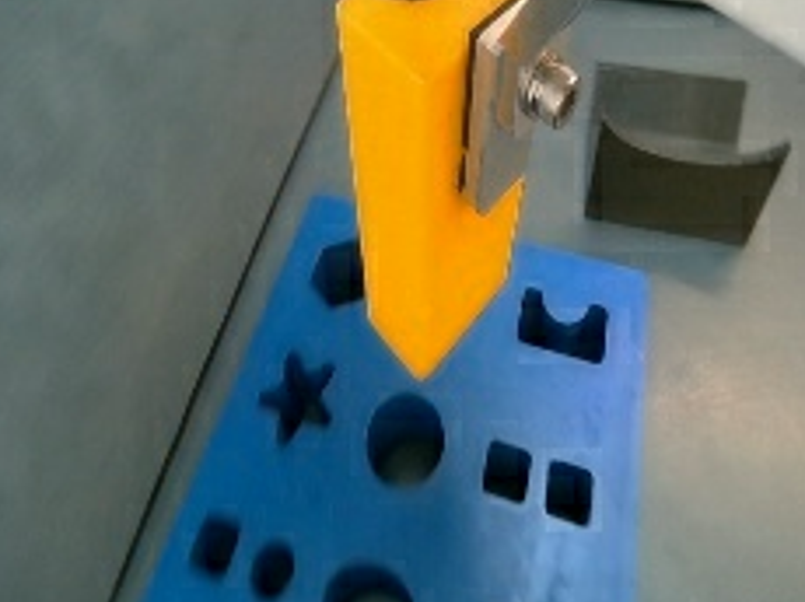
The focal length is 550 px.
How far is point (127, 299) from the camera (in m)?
0.34
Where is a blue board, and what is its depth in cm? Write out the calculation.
Position in the image: (505, 533)
Opposite edges: (209, 445), (639, 465)
Apparent span = √((639 − 209)² + (465 − 445)²) = 430 px
Real span ≈ 23.4 cm
Depth = focal length × real span ÷ apparent span = 550 × 23.4 ÷ 430 = 29.9 cm
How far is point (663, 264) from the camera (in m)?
0.41
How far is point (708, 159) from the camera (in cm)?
37.4
